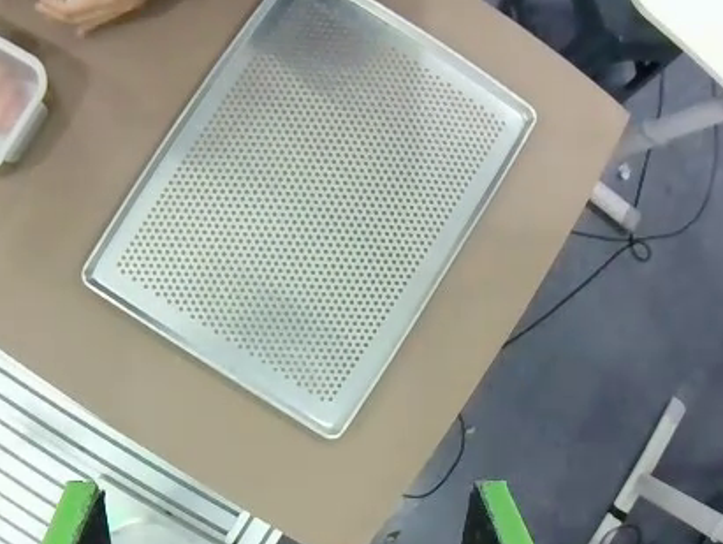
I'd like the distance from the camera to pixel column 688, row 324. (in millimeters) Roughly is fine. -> 1672 mm
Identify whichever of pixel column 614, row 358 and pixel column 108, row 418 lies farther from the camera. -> pixel column 614, row 358
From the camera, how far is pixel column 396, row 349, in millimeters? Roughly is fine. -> 628 mm
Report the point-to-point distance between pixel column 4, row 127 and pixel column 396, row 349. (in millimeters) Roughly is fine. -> 458 mm
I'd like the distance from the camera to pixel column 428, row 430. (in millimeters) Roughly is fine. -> 649 mm
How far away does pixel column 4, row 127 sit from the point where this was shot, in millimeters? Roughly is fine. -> 564 mm
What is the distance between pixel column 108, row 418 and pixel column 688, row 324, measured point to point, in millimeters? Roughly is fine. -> 1613 mm
